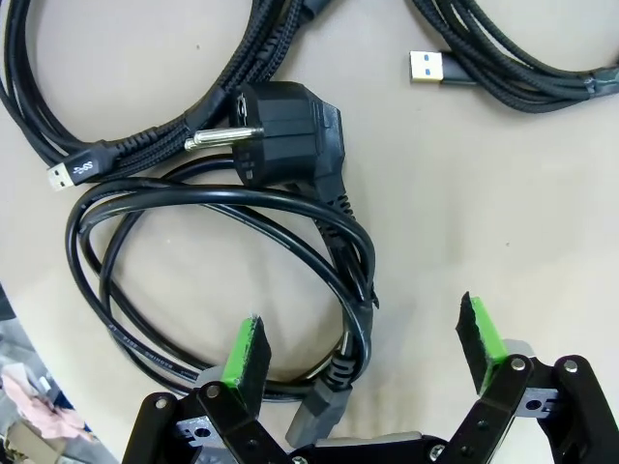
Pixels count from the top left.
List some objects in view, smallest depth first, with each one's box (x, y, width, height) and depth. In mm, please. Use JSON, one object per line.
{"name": "black power cord", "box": [411, 0, 208, 113], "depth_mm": 107}
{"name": "black power cord", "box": [0, 0, 331, 188], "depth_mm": 113}
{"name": "black power cord", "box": [66, 155, 309, 246], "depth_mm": 141}
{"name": "pink cloth", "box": [2, 372, 91, 69], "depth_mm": 1585}

